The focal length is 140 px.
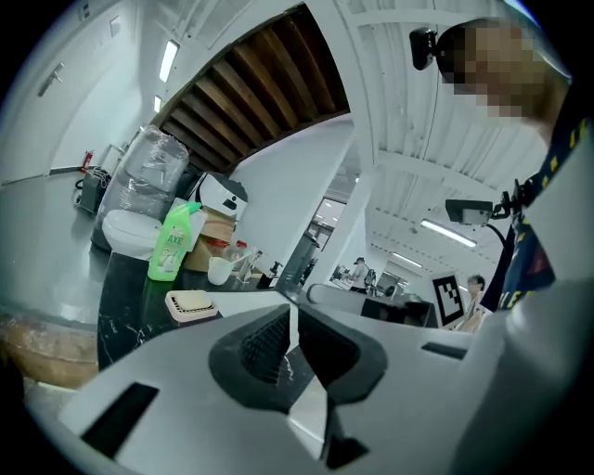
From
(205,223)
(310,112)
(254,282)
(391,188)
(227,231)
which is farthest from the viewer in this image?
(391,188)

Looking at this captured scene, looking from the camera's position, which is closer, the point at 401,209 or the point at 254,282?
the point at 254,282

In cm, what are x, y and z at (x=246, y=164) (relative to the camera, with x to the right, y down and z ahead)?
(-83.6, -121.3, 212.1)

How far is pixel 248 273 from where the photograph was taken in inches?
23.94

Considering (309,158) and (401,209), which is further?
(401,209)

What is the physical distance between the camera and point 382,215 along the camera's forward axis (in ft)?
11.119

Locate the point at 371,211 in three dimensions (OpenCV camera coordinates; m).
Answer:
(2.062, -0.682, 3.532)

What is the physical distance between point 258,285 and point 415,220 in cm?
370.9

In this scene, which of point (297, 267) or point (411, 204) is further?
point (411, 204)

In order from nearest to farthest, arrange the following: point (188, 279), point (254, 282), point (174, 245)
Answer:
point (174, 245) → point (188, 279) → point (254, 282)

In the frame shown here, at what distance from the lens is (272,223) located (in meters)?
1.456

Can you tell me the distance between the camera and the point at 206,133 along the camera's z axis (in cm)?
148.5

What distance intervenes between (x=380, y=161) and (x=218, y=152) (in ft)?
7.921

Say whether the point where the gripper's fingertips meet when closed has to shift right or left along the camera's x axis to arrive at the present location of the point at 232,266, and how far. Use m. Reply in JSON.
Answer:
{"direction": "left", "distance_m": 0.244}

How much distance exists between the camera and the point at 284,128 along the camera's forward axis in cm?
160.3

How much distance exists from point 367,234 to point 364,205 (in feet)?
10.639

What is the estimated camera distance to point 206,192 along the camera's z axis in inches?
47.72

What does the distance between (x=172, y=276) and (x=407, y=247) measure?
5696mm

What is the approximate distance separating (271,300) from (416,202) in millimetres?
3112

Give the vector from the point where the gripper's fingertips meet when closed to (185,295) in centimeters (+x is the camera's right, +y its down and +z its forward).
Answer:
(-28.2, 9.2, 16.7)

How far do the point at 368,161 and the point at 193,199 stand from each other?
2.293 metres

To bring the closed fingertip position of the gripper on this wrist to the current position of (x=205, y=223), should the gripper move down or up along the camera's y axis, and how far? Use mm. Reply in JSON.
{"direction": "up", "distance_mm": 165}

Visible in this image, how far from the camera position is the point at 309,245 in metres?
1.967

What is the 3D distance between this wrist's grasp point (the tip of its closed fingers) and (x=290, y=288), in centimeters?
87.7

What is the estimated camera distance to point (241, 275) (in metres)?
0.601

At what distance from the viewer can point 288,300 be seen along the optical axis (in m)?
0.706

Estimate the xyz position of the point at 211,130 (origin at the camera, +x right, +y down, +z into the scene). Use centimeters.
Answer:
(-119.1, -149.4, 149.6)
